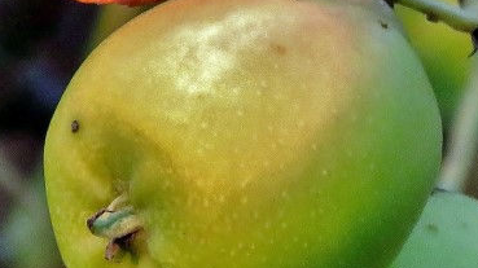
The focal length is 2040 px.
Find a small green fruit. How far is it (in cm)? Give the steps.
Pixel: (241, 159)
Endpoints: (66, 263), (417, 58)
Size in pixels = √((417 − 66)² + (263 − 58)²) = 406 px
Real size ≈ 4.0 cm
Depth = focal length × real size / size in pixels = 2040 × 4.0 / 406 = 20.1 cm
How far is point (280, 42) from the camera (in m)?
0.20
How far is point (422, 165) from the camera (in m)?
0.20
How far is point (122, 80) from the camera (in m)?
0.20
